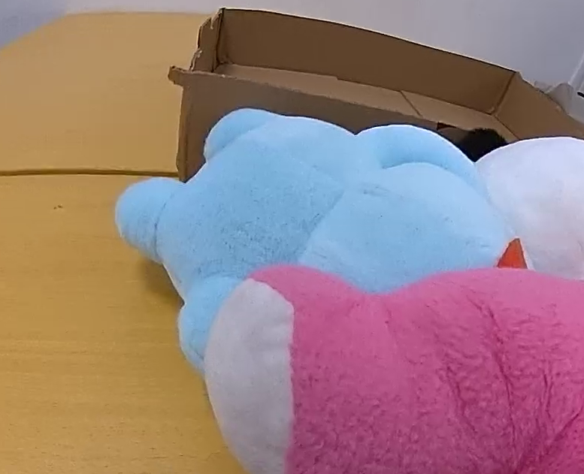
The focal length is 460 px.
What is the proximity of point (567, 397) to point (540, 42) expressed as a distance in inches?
48.95

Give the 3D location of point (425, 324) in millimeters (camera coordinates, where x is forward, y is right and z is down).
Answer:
(123, 37, 24)

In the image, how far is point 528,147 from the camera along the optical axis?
262 mm

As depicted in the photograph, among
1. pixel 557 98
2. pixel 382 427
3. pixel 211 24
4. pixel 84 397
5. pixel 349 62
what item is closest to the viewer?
pixel 382 427

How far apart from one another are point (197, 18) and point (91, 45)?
0.941 ft

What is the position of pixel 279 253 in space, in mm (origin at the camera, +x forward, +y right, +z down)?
(190, -5, 7)

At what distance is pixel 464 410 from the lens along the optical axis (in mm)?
108

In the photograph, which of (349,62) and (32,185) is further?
(349,62)

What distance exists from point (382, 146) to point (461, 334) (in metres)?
0.14

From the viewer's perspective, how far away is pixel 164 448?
0.605 ft

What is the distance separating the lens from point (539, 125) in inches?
22.97

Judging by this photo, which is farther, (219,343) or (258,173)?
(258,173)

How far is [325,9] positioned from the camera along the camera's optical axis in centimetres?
100.0

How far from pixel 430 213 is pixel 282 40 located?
0.46 metres

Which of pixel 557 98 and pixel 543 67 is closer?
pixel 557 98

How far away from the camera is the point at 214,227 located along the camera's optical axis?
198 millimetres

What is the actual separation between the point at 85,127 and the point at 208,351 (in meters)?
0.40

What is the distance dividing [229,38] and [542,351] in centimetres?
54.8

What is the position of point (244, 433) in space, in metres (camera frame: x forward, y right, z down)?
(0.111, -0.014, 0.049)

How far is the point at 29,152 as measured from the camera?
389mm

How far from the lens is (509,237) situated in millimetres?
195

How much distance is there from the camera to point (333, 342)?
0.11m

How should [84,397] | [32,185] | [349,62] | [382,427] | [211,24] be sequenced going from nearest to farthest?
[382,427], [84,397], [32,185], [211,24], [349,62]
